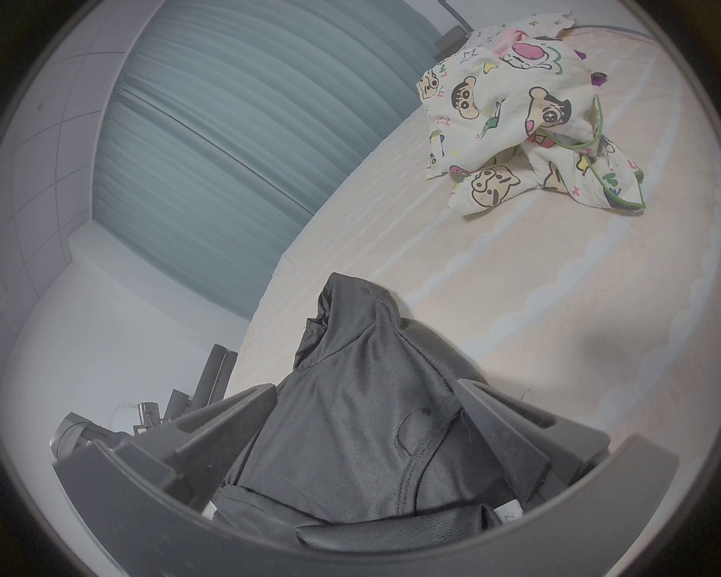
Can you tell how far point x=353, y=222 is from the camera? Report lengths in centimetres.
Around 45.8 cm
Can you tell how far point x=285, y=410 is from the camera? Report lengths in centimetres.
Around 23.7 cm
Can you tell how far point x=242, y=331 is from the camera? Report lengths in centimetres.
Around 211.5 cm
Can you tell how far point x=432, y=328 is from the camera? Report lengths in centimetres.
Around 15.4 cm
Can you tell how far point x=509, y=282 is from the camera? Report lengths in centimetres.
Around 12.0 cm
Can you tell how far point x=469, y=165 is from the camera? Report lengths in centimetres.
Around 16.0 cm
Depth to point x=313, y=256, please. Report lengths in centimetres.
Around 57.8 cm
